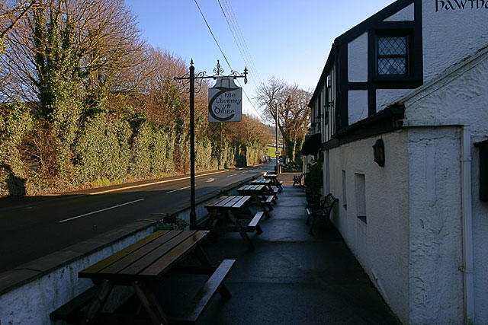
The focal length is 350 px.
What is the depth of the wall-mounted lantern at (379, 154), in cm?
421.9
